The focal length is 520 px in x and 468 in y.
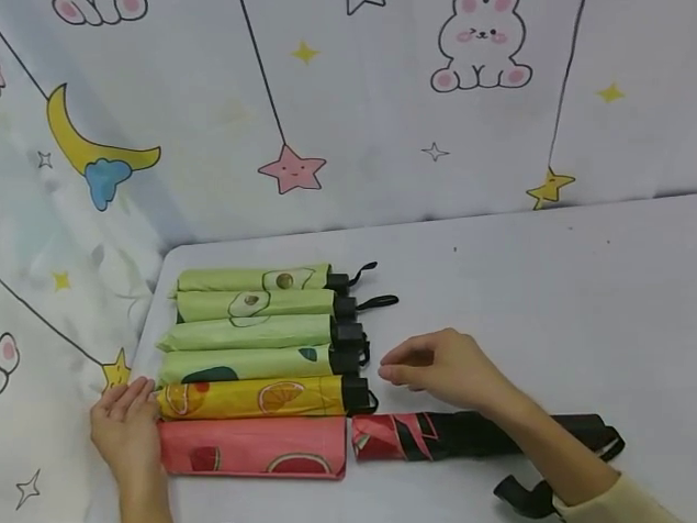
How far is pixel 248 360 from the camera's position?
2.152 ft

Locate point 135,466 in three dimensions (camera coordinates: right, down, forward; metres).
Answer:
(-0.215, 0.227, 0.516)

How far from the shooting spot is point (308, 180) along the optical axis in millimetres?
781

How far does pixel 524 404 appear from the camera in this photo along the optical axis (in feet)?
1.622

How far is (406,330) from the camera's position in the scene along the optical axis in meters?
0.719

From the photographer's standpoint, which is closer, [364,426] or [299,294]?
[364,426]

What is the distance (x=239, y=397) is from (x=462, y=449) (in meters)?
0.262

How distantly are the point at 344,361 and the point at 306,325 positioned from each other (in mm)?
73

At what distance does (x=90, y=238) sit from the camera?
26.48 inches

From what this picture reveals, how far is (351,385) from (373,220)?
0.321 meters

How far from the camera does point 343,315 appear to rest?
0.711 meters

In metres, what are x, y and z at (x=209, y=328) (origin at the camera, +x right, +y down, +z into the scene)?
(-0.192, 0.101, 0.703)

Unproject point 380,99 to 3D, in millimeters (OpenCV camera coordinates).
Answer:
(40, -232, 659)

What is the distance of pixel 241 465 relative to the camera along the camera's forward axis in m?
0.604

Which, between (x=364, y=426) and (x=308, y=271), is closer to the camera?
(x=364, y=426)

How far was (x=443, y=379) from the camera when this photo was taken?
1.725 ft

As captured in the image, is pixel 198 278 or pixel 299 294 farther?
pixel 198 278

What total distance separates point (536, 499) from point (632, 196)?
54.1 cm

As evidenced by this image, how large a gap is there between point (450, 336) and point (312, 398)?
0.194 metres

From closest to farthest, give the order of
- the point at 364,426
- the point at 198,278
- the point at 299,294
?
1. the point at 364,426
2. the point at 299,294
3. the point at 198,278

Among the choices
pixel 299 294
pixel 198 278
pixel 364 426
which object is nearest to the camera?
pixel 364 426

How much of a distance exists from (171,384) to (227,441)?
11.3cm

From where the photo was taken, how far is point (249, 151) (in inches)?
28.67
